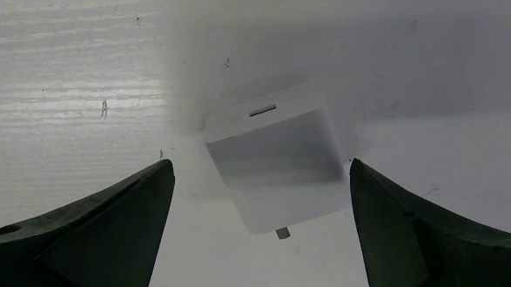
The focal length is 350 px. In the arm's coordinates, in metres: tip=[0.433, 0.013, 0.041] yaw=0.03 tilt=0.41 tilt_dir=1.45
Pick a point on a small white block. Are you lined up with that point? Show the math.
Small white block: at (274, 150)
Spot straight below the gripper: (259, 167)
Error right in the image ≈ 0.006 m
Error up in the image ≈ 0.012 m
Image right, in the arm's axes = (cos(yaw), sin(yaw)) = (cos(0.03), sin(0.03)) = (1.000, 0.030)
Image up, in the arm's axes = (-sin(yaw), cos(yaw)) = (-0.030, 1.000)
Move = error right · image right + error up · image up = 0.006 · (1.000, 0.030) + 0.012 · (-0.030, 1.000) = (0.006, 0.012) m
Goal = tip + move = (0.433, 0.013) + (0.006, 0.012) = (0.439, 0.025) m
Length of the move = √(0.006² + 0.012²) = 0.013 m
Lined up (within 0.02 m)? 0.013 < 0.02, so yes
